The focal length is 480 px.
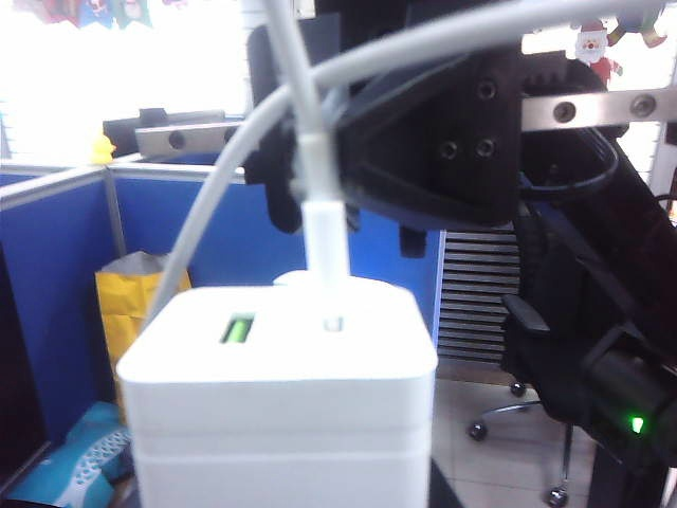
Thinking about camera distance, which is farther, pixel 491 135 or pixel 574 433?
pixel 574 433

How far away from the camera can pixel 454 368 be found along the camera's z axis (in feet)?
8.222

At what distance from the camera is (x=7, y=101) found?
7.268ft

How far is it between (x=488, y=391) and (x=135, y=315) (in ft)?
6.770

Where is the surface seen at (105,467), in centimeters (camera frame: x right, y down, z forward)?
(-36.4, 31.9, 72.5)

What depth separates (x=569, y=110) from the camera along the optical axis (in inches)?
6.06

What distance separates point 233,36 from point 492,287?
63.49 inches

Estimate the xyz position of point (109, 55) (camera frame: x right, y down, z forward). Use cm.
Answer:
(-103.6, -87.0, 210.1)

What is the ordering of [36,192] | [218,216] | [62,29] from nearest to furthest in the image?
[36,192] → [218,216] → [62,29]

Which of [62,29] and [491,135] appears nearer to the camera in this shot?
[491,135]

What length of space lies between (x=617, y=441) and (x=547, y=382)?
133.6cm

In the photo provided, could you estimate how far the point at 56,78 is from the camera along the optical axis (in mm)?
2163

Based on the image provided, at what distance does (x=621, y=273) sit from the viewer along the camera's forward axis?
0.294 metres

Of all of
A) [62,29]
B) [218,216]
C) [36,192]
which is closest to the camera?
[36,192]

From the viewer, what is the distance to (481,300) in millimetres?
2358

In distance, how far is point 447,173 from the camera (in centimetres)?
14.2

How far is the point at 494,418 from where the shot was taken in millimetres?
2249

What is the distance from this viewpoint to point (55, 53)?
2.127m

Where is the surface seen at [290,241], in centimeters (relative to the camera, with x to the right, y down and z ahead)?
(-10.4, -2.4, 86.9)

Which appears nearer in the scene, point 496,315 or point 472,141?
point 472,141

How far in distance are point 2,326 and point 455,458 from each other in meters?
1.836

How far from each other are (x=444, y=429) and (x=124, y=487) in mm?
1674

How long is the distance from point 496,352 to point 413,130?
2483 mm
